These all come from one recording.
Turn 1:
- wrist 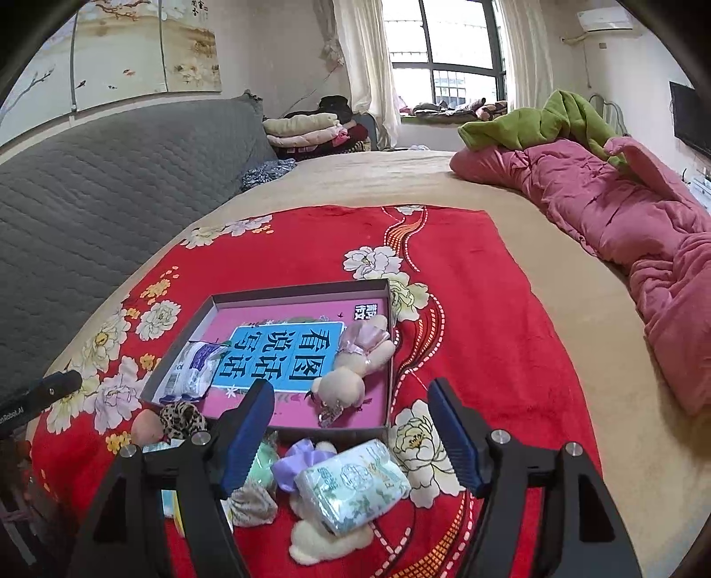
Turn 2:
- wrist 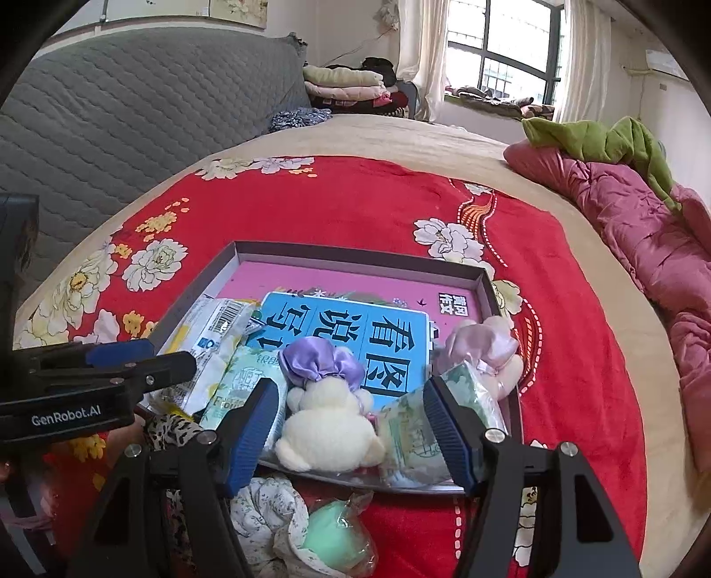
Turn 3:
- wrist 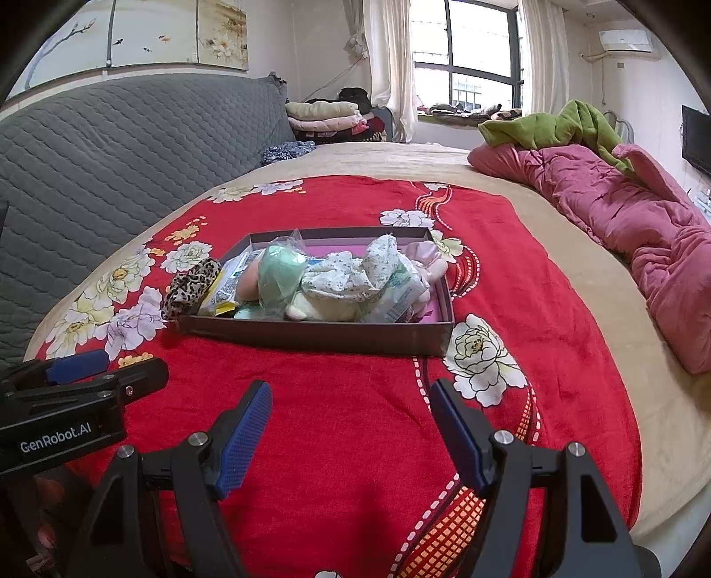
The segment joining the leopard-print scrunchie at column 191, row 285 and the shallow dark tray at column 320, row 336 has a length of 14.9 cm.
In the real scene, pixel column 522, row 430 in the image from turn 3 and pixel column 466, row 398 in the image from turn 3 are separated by 5.6 cm, point to point.
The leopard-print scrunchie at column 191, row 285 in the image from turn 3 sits 25.0 cm from the camera.
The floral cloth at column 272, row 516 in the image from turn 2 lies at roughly 11.2 cm from the camera.
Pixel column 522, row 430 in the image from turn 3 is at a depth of 15.8 cm.
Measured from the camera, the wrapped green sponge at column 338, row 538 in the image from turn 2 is 10.4 cm away.
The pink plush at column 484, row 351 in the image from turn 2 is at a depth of 16.8 cm.
